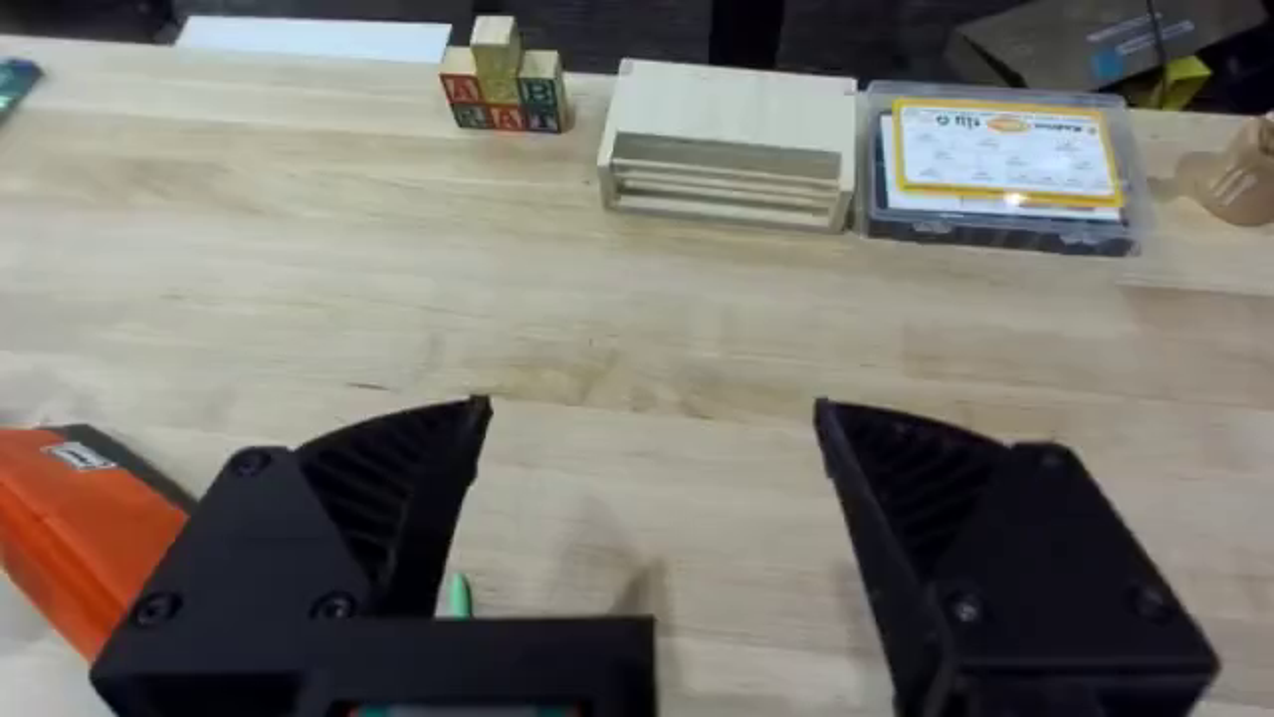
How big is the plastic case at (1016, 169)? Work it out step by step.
True size ≈ 19.7 cm
Endpoints: (866, 160), (1142, 177)
Size in the image = √((1142 - 866)² + (177 - 160)²) = 277 px
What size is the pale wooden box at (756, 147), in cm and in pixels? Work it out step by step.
True size ≈ 18.5 cm
Endpoints: (604, 134), (855, 156)
Size in the image = √((855 - 604)² + (156 - 134)²) = 252 px
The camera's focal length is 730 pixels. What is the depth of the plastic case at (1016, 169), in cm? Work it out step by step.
Depth = focal length · true size / size in the image = 730 · 19.7 / 277 = 51.9 cm
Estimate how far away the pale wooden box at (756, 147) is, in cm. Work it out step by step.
Depth = focal length · true size / size in the image = 730 · 18.5 / 252 = 53.6 cm
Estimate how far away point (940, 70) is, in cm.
182.2
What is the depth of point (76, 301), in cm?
54.9
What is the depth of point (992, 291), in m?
0.531
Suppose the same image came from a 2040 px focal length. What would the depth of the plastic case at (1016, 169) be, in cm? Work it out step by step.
Depth = focal length · true size / size in the image = 2040 · 19.7 / 277 = 145.1 cm
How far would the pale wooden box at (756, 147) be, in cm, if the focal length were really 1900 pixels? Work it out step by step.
Depth = focal length · true size / size in the image = 1900 · 18.5 / 252 = 139.5 cm
